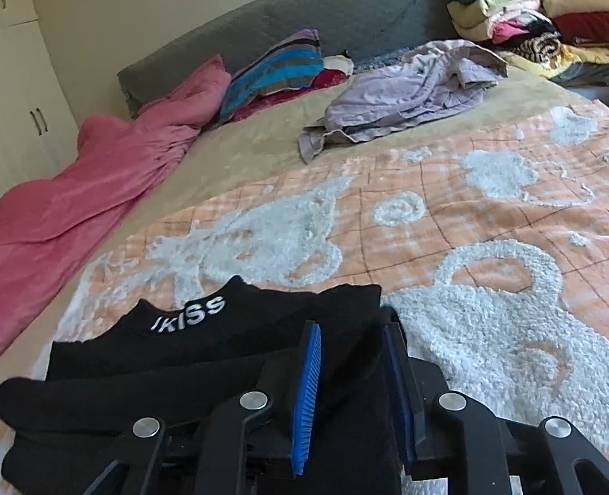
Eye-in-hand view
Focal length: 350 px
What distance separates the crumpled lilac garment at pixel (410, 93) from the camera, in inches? about 26.6in
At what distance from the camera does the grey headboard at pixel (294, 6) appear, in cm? about 164.3cm
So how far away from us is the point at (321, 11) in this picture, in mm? about 1620mm
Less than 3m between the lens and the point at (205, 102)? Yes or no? yes
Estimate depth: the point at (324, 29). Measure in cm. about 165.5cm
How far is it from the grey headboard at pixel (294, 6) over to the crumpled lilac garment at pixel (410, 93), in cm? about 143.5cm
